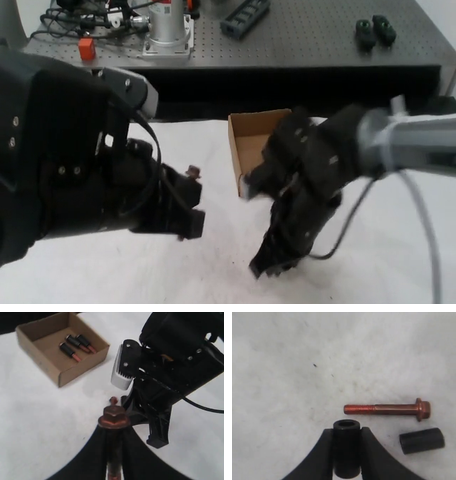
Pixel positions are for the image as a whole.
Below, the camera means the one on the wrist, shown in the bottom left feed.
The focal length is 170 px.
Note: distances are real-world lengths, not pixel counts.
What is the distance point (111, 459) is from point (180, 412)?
0.390 meters

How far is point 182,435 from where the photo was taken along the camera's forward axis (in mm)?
413

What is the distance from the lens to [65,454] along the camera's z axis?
0.323 m

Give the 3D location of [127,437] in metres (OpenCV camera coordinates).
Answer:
(0.009, 0.027, 0.094)

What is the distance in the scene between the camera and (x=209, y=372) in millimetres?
206

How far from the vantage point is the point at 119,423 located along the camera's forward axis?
103 mm

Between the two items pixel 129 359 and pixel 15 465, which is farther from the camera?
pixel 15 465

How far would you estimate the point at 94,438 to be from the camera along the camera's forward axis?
0.310 ft

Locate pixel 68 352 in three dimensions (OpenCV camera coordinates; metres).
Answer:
(-0.118, -0.098, 0.470)

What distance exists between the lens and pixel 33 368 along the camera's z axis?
425 millimetres

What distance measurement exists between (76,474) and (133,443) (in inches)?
1.39

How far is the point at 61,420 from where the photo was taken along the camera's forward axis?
362mm

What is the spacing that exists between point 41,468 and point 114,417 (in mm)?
261

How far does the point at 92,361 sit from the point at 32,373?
5.90 inches

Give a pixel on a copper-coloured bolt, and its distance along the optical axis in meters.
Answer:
[114,418], 0.103 meters

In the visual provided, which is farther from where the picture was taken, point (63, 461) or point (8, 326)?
point (8, 326)

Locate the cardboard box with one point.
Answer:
[82,361]

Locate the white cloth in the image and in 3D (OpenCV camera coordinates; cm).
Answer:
(42, 427), at (-13.8, 7.7, 34.3)

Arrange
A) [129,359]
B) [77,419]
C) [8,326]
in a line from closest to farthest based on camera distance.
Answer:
[129,359], [77,419], [8,326]

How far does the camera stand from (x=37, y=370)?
423 millimetres
